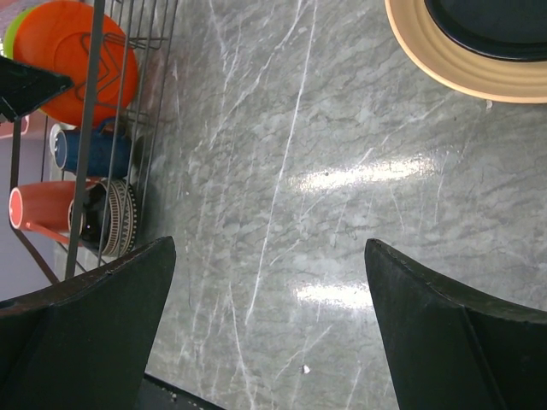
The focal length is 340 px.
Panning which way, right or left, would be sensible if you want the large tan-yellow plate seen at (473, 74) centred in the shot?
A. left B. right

B

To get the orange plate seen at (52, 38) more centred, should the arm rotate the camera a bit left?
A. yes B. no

A

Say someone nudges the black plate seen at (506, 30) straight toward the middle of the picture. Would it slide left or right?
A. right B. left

B

